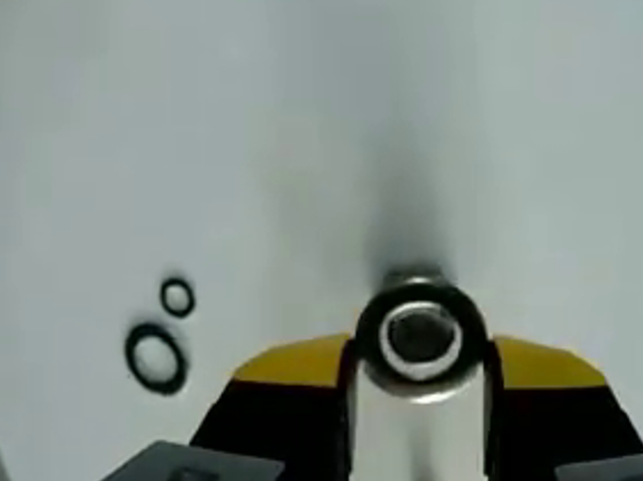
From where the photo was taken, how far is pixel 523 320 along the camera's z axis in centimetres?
18.6

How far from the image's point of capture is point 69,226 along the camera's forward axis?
0.22 metres

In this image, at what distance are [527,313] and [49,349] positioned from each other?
0.784ft

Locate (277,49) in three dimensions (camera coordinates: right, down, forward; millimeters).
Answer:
(-21, -82, 198)

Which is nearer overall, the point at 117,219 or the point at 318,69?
the point at 318,69

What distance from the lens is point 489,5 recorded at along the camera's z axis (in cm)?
18.0

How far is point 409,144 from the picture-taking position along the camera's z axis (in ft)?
0.62

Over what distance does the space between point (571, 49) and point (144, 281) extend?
218 millimetres

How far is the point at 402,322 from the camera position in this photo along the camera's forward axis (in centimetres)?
13.3

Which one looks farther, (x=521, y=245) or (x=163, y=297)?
(x=163, y=297)

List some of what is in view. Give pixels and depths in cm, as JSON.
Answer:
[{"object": "large washer", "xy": [420, 333], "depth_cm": 13.3}]

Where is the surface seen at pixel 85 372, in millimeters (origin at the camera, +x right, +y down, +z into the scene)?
(-124, 74, 228)

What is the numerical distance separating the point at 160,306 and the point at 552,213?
0.18 meters

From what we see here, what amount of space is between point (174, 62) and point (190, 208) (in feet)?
0.22

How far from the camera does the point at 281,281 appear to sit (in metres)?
0.20

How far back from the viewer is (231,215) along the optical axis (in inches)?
8.10

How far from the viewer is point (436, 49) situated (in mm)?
185
